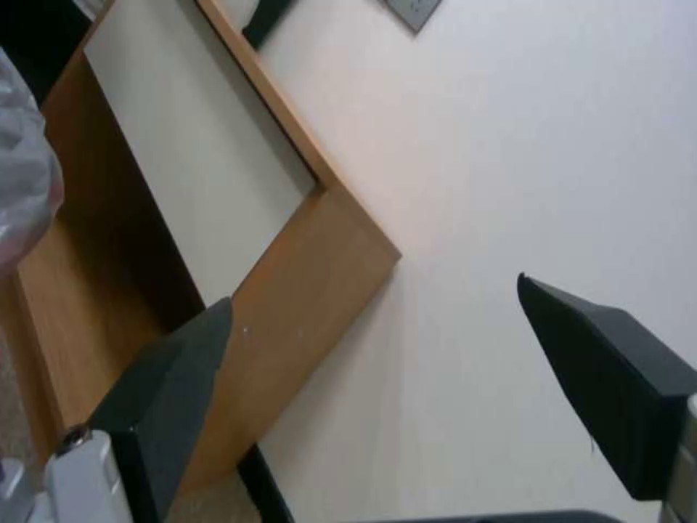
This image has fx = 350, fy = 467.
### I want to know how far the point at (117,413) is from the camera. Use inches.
About 3.0 inches.

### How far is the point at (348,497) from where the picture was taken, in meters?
0.609 meters, roughly.

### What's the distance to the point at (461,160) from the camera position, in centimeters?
Roughly 60.5 centimeters.

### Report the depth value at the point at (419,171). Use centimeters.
62.7 centimeters.

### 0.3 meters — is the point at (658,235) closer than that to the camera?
No

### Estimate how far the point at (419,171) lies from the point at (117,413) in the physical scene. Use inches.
Around 23.5 inches, point to point.

